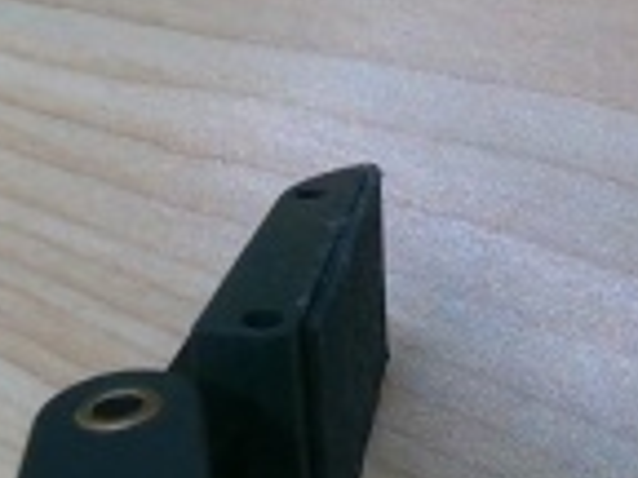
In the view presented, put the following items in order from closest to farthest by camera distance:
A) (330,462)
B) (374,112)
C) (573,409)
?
(330,462) → (573,409) → (374,112)

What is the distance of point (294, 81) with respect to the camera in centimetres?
13.4

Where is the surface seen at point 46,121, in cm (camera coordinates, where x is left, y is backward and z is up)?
(3.5, -13.8, 1.6)

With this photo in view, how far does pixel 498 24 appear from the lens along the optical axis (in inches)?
5.20

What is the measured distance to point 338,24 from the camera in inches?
5.39

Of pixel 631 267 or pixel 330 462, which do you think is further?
pixel 631 267

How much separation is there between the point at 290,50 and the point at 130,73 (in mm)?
22

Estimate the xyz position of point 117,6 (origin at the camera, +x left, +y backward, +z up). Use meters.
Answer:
(0.028, -0.146, 0.034)

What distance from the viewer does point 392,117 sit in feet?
0.42

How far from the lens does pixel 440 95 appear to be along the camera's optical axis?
0.421 feet

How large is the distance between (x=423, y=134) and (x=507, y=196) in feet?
0.05

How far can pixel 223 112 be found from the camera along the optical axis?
133 millimetres

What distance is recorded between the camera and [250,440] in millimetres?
73

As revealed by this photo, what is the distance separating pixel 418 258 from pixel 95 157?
0.150ft

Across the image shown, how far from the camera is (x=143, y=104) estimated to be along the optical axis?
13.7cm

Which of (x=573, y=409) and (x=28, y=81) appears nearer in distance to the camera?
(x=573, y=409)

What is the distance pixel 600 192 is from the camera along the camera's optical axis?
117mm

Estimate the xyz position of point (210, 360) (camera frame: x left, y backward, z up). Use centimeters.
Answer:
(0.7, -7.2, -0.9)

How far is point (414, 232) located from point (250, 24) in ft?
0.14

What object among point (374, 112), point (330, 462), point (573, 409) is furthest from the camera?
point (374, 112)

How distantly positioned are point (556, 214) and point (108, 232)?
56mm

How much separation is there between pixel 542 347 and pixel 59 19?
8.5 cm

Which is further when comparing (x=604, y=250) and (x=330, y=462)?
(x=604, y=250)
